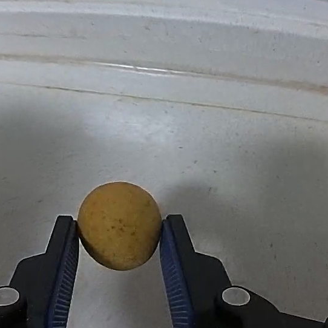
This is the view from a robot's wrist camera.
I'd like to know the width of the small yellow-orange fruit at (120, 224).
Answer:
0.026 metres
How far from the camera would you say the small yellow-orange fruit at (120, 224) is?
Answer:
0.110 metres
